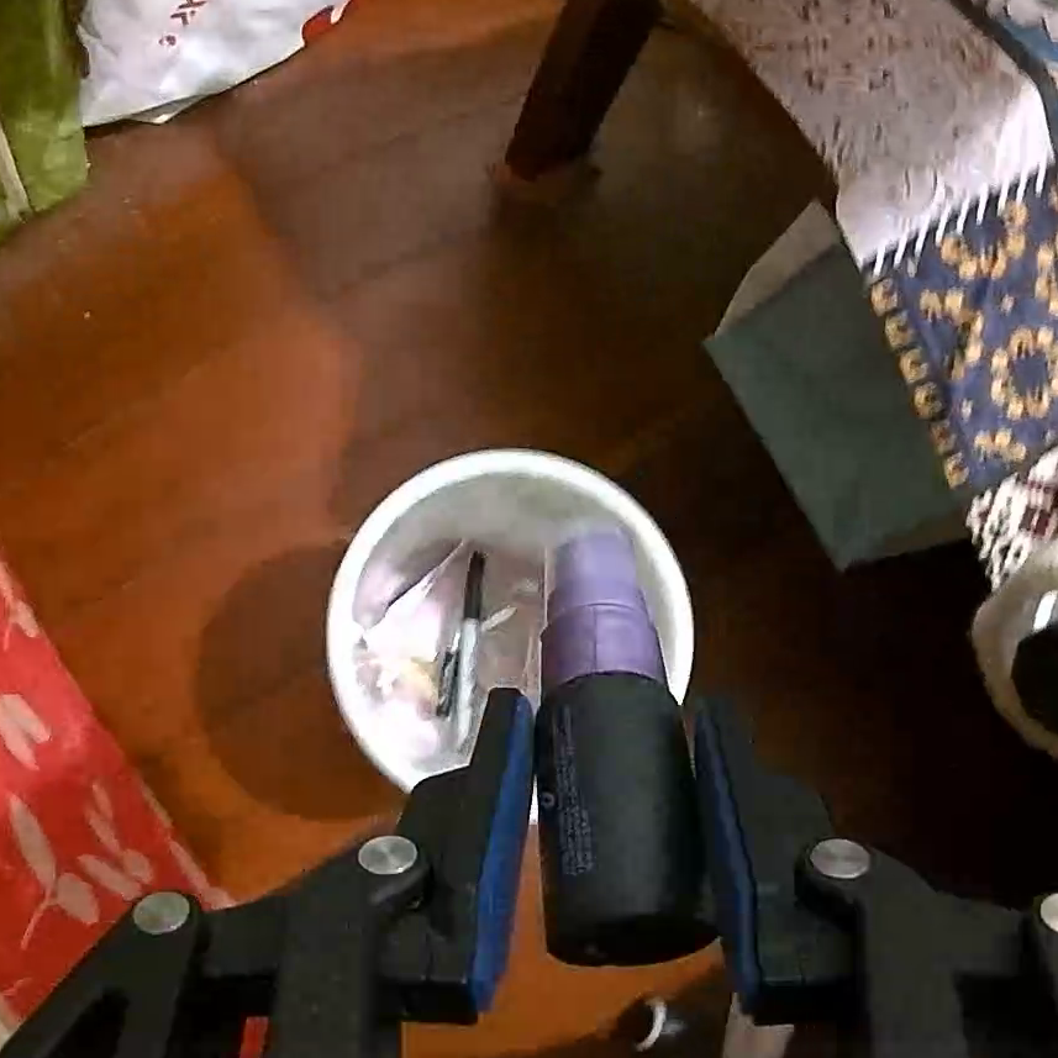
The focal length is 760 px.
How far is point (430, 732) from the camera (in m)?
0.487
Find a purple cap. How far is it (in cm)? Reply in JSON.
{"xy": [600, 614], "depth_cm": 13.1}
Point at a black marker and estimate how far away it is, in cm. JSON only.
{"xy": [464, 633], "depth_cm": 50.6}
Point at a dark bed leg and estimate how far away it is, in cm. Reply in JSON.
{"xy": [580, 63], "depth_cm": 47.5}
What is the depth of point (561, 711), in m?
0.115
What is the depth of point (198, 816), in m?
0.448
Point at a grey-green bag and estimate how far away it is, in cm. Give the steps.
Pixel: (827, 421)
Edge pixels: (757, 260), (904, 554)
Span in pixels = sqrt((904 - 757)^2 + (554 - 260)^2) = 329 px
Physical span ≈ 27.4 cm
Depth = focal length * physical span / span in pixels = 760 * 27.4 / 329 = 63.3 cm
